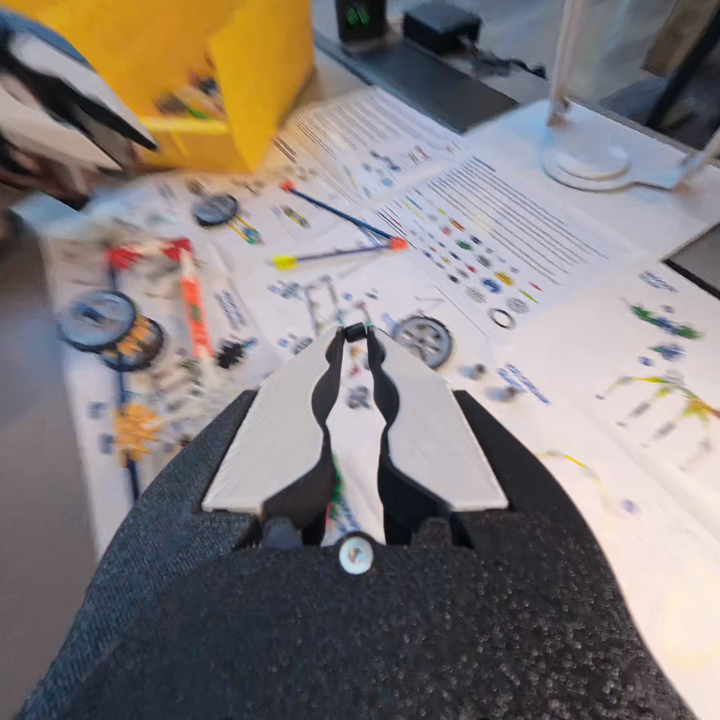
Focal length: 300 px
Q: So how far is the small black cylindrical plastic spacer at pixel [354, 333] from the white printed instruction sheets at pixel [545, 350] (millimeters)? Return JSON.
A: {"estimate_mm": 148}
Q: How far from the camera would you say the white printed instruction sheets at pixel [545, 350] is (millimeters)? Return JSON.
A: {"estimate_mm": 211}
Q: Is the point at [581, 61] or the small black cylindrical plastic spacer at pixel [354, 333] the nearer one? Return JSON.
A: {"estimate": "small black cylindrical plastic spacer at pixel [354, 333]"}
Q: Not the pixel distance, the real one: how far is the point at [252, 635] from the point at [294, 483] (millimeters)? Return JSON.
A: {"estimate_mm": 27}
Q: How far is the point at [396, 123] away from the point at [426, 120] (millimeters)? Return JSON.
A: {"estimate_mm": 35}
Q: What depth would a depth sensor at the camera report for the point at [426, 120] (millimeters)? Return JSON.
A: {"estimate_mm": 354}
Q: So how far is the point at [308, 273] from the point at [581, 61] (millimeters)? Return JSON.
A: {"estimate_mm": 2645}
